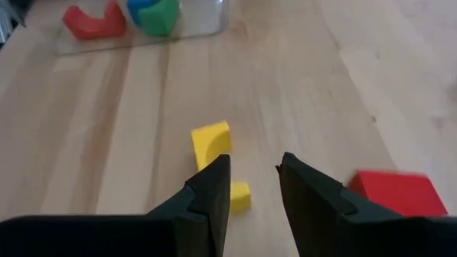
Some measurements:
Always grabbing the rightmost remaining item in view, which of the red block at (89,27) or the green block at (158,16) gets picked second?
the red block
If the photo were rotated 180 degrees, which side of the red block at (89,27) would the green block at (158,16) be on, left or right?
left
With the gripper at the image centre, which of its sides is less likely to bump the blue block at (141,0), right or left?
right
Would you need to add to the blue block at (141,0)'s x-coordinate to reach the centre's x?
yes
